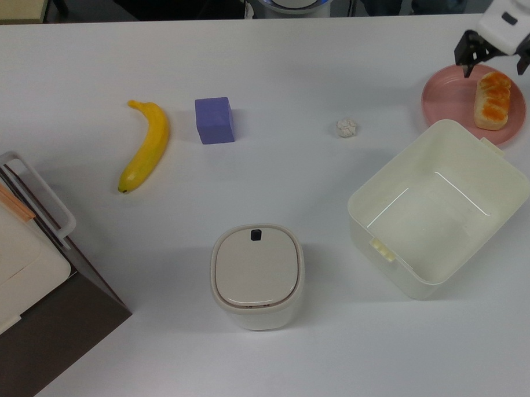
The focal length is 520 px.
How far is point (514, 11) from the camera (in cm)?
69.9
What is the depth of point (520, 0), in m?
0.677
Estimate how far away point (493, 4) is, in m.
0.696
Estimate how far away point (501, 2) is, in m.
0.692
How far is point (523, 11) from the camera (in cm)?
68.4
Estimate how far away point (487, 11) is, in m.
0.696
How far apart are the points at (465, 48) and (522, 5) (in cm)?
13.8
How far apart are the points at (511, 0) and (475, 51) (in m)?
0.162
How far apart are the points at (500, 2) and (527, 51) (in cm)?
16.6
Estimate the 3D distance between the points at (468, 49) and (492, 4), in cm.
11.6
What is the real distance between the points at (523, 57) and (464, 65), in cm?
9.2
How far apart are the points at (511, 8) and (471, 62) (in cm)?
15.7
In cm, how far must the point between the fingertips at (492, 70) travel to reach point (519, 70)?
4.5
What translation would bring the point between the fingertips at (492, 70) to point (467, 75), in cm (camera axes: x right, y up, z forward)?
-4.5, -1.0, -0.9
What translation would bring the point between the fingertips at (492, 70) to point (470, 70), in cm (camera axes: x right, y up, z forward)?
-4.6, -0.6, -2.5
